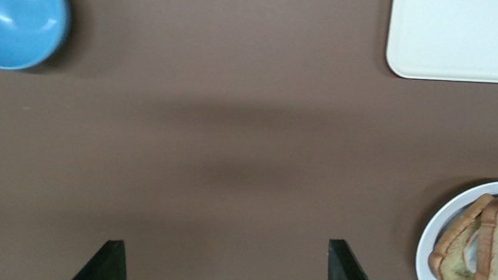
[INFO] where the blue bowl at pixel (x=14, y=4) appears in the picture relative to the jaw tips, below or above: above
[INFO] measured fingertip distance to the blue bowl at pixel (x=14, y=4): 41.7cm
